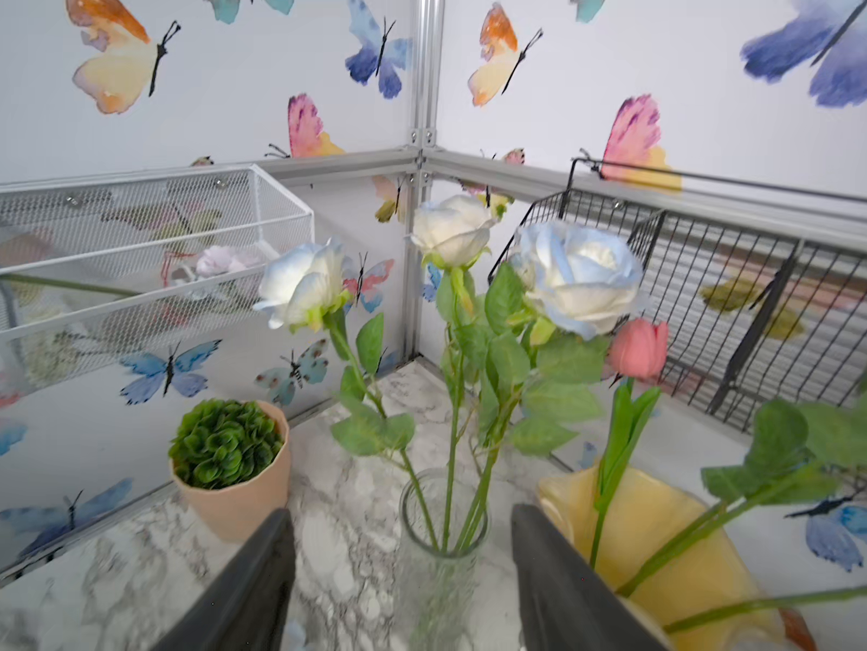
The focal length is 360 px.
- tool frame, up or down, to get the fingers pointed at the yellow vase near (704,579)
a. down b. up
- a
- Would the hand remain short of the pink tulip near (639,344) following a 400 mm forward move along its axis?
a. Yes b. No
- b
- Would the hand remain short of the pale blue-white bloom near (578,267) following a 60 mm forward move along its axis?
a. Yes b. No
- a
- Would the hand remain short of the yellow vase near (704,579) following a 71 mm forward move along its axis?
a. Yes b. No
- a
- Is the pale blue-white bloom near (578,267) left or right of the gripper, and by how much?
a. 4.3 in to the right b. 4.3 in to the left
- a
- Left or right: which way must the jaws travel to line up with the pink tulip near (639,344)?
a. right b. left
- a
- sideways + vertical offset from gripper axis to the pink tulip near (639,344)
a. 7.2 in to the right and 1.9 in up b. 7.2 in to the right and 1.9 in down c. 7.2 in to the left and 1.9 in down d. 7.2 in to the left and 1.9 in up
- b
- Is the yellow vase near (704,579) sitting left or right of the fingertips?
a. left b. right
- b
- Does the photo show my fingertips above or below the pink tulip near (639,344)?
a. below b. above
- a
